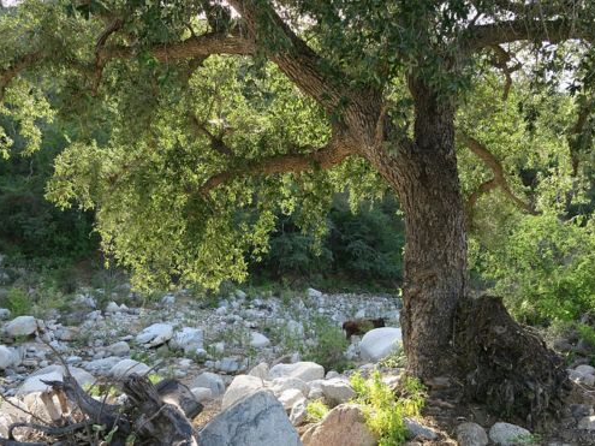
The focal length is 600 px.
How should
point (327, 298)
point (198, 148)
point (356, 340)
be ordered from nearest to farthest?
point (198, 148) < point (356, 340) < point (327, 298)

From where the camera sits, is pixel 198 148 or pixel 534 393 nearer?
pixel 534 393

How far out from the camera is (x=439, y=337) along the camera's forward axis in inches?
177

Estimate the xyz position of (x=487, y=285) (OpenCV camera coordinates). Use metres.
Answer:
(4.06, 1.33, 12.63)

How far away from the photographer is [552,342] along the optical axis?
6.48 m

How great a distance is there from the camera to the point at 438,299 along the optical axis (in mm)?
4525

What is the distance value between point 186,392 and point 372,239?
67.0ft

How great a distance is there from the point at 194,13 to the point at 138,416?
9.06 feet

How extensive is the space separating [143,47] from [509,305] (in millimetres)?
6039

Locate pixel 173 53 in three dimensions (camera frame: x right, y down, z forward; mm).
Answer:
(-961, -1318, 4671)

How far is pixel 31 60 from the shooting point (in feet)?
16.9

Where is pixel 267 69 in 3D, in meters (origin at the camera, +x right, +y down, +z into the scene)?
(-0.32, -1.64, 6.37)

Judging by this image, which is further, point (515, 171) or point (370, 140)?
point (515, 171)

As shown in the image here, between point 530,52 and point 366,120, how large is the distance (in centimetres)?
148

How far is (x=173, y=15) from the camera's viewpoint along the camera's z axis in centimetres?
386

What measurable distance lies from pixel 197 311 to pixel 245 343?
3.83 metres

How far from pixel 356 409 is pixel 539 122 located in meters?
3.90

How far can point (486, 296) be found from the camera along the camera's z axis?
14.6 feet

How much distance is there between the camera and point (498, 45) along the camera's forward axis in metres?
5.00

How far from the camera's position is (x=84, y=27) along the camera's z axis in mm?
5300

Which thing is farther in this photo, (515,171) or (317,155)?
(515,171)

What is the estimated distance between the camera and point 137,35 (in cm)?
397

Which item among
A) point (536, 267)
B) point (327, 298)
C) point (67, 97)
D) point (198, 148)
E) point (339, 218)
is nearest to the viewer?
point (67, 97)
